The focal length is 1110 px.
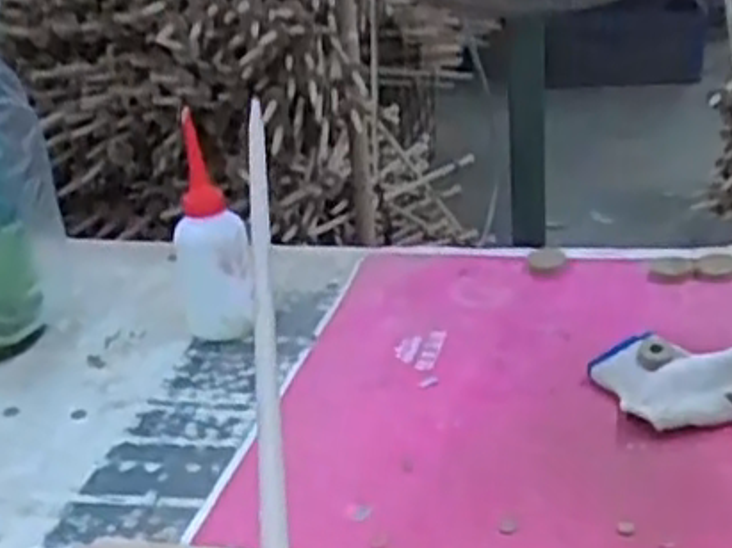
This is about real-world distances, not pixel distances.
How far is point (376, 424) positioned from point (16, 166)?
340mm

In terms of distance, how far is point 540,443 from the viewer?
0.715 m

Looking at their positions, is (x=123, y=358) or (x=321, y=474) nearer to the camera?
(x=321, y=474)

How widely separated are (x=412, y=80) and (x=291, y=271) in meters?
1.565

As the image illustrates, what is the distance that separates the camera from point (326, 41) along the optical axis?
159.3cm

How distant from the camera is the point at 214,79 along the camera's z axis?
1.421m

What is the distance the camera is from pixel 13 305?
2.880ft

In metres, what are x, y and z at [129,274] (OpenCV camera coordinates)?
(-0.207, 0.001, 0.998)

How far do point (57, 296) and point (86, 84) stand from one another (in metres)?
0.597

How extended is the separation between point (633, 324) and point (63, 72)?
939 mm

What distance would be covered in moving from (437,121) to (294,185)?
1160 mm

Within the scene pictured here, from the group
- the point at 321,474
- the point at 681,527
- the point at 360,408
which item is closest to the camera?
the point at 681,527

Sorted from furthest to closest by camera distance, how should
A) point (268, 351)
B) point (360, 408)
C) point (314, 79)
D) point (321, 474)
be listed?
1. point (314, 79)
2. point (360, 408)
3. point (321, 474)
4. point (268, 351)

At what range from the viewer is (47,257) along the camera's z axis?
957mm

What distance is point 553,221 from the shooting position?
97.67 inches

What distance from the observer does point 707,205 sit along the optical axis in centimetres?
168.2

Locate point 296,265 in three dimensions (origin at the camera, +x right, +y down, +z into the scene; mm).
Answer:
(-60, -7, 981)

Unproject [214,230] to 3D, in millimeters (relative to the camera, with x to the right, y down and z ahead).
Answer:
(-114, -33, 856)

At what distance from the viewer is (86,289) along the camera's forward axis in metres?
0.980

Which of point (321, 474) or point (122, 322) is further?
point (122, 322)

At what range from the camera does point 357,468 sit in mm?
700

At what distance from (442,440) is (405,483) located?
54mm

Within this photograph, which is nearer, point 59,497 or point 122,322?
point 59,497
